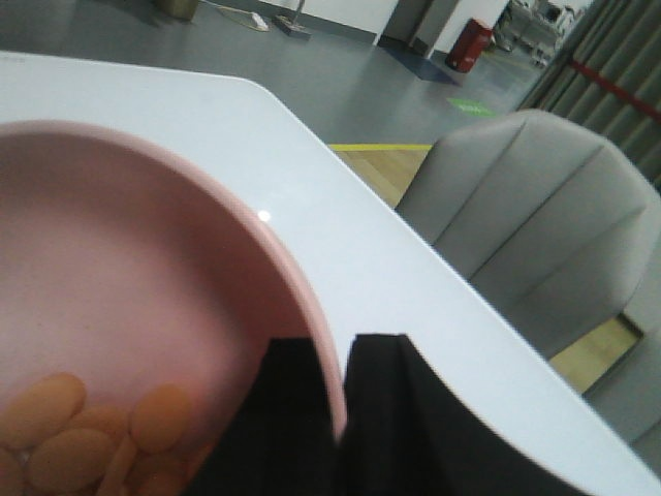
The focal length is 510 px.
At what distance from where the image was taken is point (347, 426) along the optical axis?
0.280 feet

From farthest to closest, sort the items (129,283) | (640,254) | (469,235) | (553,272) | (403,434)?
(469,235), (553,272), (640,254), (129,283), (403,434)

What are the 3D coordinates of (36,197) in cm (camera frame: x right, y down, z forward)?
(-7.0, -0.9, 12.4)

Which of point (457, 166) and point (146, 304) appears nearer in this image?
point (146, 304)

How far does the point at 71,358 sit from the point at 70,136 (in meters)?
0.076

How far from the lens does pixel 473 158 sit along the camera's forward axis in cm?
106.1

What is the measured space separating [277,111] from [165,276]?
687mm

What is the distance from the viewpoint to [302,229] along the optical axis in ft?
1.914

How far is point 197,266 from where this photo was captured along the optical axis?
139 mm

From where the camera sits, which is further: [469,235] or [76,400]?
[469,235]

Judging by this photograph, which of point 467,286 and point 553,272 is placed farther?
point 553,272

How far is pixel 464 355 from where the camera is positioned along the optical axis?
0.547m

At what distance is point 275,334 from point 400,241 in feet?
1.801

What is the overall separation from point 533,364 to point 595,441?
3.85 inches

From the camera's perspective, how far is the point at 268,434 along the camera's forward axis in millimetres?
79

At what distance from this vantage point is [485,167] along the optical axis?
107.5cm

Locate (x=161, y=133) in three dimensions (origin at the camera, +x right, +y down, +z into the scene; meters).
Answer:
(-0.194, -0.119, 0.596)

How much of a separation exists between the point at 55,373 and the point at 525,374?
53.4cm

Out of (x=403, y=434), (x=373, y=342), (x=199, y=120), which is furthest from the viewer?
(x=199, y=120)

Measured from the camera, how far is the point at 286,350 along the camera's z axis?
4.15 inches

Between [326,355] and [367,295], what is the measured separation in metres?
0.459

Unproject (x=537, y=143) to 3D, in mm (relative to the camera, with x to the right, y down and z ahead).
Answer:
(432, -191, 1053)

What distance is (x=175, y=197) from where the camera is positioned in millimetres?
121
